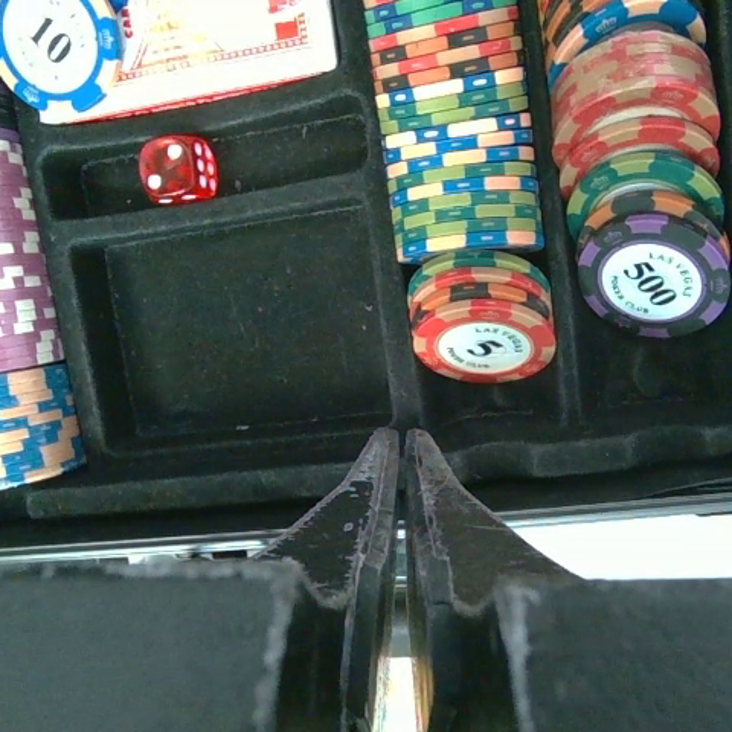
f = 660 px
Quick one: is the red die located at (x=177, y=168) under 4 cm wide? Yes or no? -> Yes
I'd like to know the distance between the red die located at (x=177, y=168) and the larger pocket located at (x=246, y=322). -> 5 cm
